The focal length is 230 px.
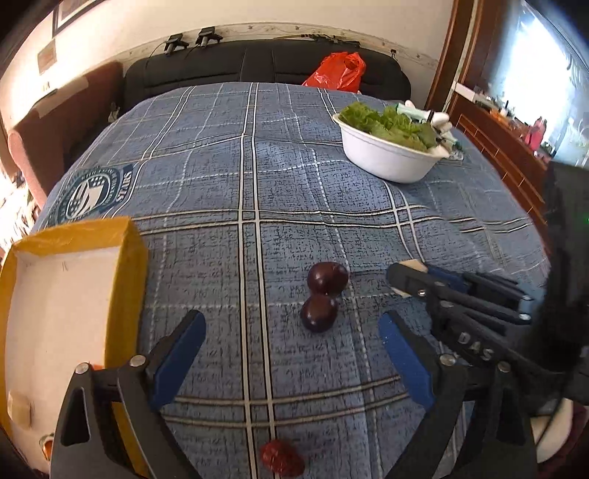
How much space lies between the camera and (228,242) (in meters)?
0.18

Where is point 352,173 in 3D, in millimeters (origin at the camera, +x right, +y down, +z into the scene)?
(64, -80, 229)

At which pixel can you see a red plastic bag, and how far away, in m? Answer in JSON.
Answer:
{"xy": [337, 72], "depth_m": 0.717}

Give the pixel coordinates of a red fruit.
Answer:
[282, 459]

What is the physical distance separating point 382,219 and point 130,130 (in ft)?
1.49

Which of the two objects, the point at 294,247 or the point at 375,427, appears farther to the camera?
the point at 294,247

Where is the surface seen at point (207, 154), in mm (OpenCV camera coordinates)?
(-109, -118, 255)

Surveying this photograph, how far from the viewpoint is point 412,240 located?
205mm

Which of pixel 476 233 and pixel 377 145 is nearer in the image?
pixel 377 145

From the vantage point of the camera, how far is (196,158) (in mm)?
251

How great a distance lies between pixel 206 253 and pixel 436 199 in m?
0.27

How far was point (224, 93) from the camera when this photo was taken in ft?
1.28

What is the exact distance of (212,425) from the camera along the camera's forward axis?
10.4 cm

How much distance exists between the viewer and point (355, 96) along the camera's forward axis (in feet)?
1.41

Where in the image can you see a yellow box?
(66, 313)

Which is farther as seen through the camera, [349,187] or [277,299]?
[349,187]

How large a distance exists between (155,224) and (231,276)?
98 mm

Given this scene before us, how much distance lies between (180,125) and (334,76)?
74.8cm

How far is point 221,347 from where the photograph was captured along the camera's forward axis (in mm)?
136

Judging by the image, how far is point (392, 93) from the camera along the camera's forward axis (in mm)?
1059
